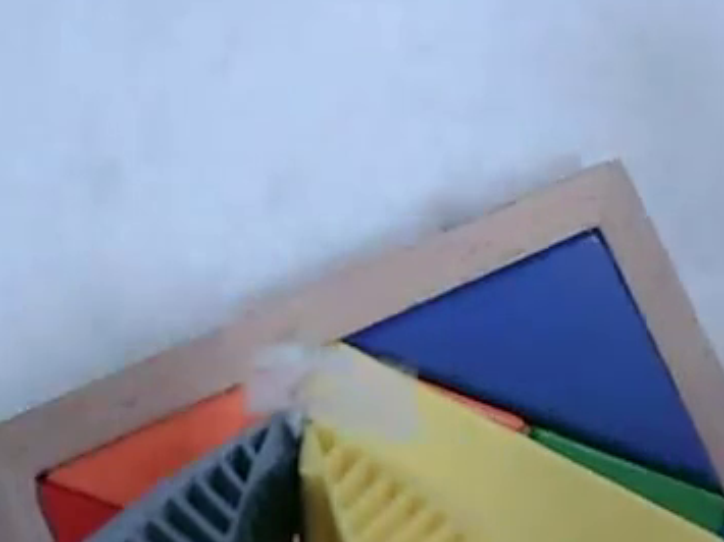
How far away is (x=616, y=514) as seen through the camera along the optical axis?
0.484 feet

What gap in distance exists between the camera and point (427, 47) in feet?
0.559

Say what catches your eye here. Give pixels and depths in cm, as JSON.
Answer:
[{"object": "tray", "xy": [374, 267], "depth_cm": 15.2}, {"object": "yellow triangle", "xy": [588, 506], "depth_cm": 14.7}]

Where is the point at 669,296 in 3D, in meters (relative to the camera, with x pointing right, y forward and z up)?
(0.052, 0.157, -0.004)

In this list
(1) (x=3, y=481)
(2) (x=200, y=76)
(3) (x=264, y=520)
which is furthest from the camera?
(2) (x=200, y=76)

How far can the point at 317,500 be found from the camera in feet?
0.383

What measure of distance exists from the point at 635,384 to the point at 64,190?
0.333 ft

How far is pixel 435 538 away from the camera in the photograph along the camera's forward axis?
0.103m

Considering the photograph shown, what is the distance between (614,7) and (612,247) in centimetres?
5.1

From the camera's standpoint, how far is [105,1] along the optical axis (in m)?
0.165

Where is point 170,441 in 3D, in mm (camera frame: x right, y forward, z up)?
(-30, 143, -27)

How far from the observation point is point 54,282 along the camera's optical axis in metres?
0.154

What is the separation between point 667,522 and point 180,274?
90mm

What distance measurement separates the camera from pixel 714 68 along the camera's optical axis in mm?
177

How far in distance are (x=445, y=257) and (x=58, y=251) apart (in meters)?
0.065

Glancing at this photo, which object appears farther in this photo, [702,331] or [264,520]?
[702,331]

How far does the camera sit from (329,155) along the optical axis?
6.47 inches

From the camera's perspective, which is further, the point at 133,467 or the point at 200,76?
the point at 200,76
